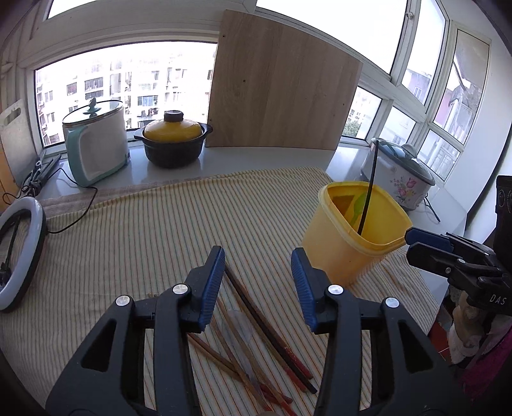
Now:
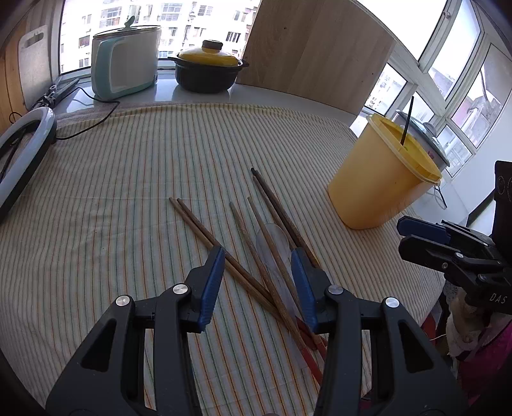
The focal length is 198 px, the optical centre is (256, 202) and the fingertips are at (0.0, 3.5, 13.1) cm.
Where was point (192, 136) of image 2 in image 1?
[162, 226]
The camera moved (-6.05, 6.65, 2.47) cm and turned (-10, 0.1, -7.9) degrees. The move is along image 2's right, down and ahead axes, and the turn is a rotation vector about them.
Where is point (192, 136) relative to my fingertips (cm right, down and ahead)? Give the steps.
Same point in image 1: (162, 226)
Lens distortion: too large to triangulate
Depth ≈ 28.2 cm
Right of the camera ≈ -9.9 cm
Down from the camera ≈ -10.2 cm
From the fingertips = (right, down, depth) - fingertips = (-9.9, -10.2, 28.2) - (0.0, 3.5, 13.1) = (-9.9, -13.7, 15.1) cm
Between the fingers? no
